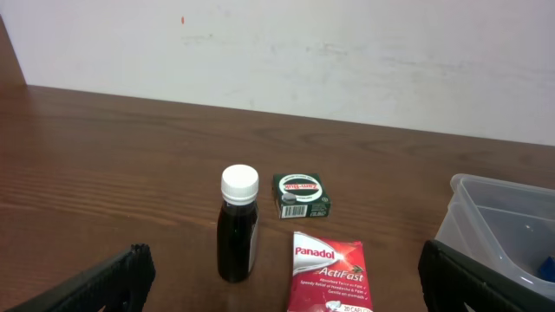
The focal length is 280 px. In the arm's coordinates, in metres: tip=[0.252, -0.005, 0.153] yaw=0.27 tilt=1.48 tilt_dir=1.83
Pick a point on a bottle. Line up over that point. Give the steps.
Bottle: at (238, 220)
Spot straight below the gripper: below the image
Gap right in the image: about -0.023 m
Gap up in the image: about 0.105 m
Image right, in the arm's axes = (cos(yaw), sin(yaw)) = (cos(0.27), sin(0.27)) = (0.964, 0.267)
Image up, in the arm's axes = (-sin(yaw), cos(yaw)) = (-0.267, 0.964)
Move = gap right * image right + gap up * image up = -0.023 * (0.964, 0.267) + 0.105 * (-0.267, 0.964) = (-0.050, 0.095) m
Target = tip + move = (0.252, -0.005) + (-0.050, 0.095) = (0.202, 0.090) m
Distance to move = sqrt((-0.050)^2 + 0.095^2) = 0.107 m
Lined up before the move (within 0.02 m)? 0.107 >= 0.02, so no
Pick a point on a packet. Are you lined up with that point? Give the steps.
Packet: at (330, 289)
Spot straight below the gripper: below the image
Gap right in the image: about 0.060 m
Gap up in the image: about 0.079 m
Image right, in the arm's axes = (cos(yaw), sin(yaw)) = (cos(0.27), sin(0.27)) = (0.964, 0.267)
Image up, in the arm's axes = (-sin(yaw), cos(yaw)) = (-0.267, 0.964)
Move = gap right * image right + gap up * image up = 0.060 * (0.964, 0.267) + 0.079 * (-0.267, 0.964) = (0.037, 0.092) m
Target = tip + move = (0.252, -0.005) + (0.037, 0.092) = (0.289, 0.087) m
Distance to move = sqrt(0.037^2 + 0.092^2) = 0.099 m
Lined up (within 0.02 m)? 0.099 >= 0.02, so no
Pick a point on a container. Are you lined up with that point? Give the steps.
Container: at (494, 243)
Spot straight below the gripper: below the image
Gap right in the image: about 0.183 m
Gap up in the image: about 0.091 m
Image right, in the arm's axes = (cos(yaw), sin(yaw)) = (cos(0.27), sin(0.27)) = (0.964, 0.267)
Image up, in the arm's axes = (-sin(yaw), cos(yaw)) = (-0.267, 0.964)
Move = gap right * image right + gap up * image up = 0.183 * (0.964, 0.267) + 0.091 * (-0.267, 0.964) = (0.152, 0.137) m
Target = tip + move = (0.252, -0.005) + (0.152, 0.137) = (0.404, 0.132) m
Distance to move = sqrt(0.152^2 + 0.137^2) = 0.205 m
Lined up (within 0.02 m)? 0.205 >= 0.02, so no
